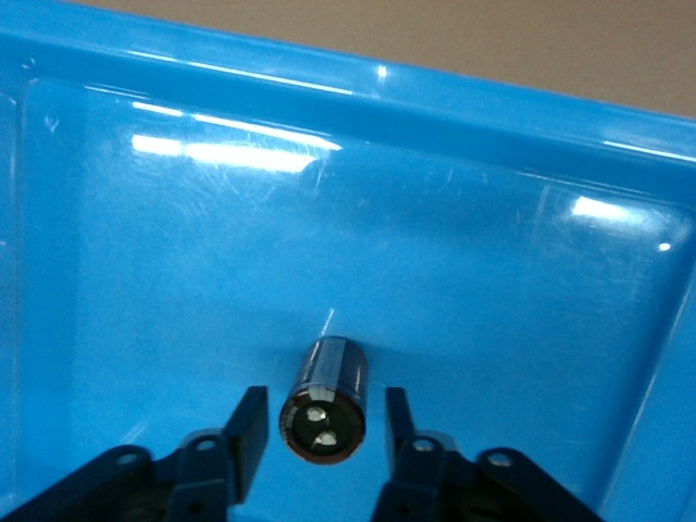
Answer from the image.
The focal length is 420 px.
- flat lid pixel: not found
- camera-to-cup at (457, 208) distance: cup not found
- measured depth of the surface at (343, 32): 0.16 meters
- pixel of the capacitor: (327, 382)
